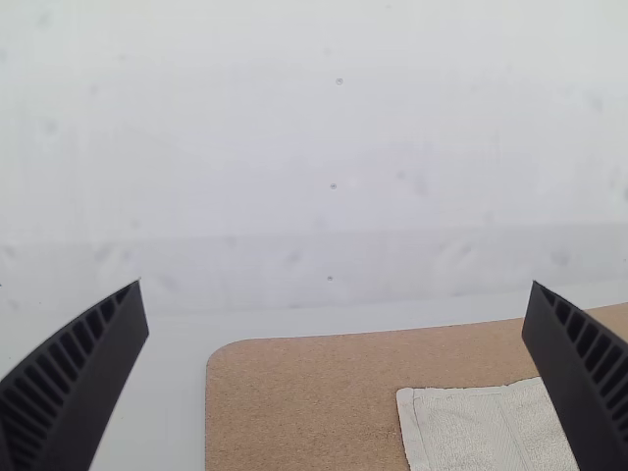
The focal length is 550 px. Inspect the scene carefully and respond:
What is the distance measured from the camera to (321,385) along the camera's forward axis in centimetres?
41.5

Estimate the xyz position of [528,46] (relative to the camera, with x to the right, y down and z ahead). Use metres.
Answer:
(0.263, -0.275, 0.661)

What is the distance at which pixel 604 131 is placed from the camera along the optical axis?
758mm

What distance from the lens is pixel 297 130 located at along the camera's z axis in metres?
0.689

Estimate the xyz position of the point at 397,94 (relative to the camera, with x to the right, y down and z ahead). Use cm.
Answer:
(7.8, -19.7, 68.2)

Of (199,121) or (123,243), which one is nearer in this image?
(199,121)

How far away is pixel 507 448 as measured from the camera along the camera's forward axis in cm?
35.5

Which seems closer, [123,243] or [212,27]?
[212,27]

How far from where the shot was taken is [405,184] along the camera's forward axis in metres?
0.762

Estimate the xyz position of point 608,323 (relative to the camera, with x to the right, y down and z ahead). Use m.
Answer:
(0.280, 0.081, 0.490)

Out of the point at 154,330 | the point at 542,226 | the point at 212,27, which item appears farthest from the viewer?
the point at 542,226

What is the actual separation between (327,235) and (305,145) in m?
0.145

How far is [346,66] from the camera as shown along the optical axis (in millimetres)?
648

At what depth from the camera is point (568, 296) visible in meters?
0.540

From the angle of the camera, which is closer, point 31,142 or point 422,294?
point 31,142

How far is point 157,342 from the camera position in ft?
1.462

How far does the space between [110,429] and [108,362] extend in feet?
0.971

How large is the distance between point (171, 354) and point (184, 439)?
0.097 metres

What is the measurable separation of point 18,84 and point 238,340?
46.2 centimetres

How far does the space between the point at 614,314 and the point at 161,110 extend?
591 mm

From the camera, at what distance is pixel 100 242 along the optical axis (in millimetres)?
723

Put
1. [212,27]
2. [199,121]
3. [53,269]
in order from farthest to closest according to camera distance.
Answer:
[53,269] > [199,121] > [212,27]

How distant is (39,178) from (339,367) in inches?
20.03
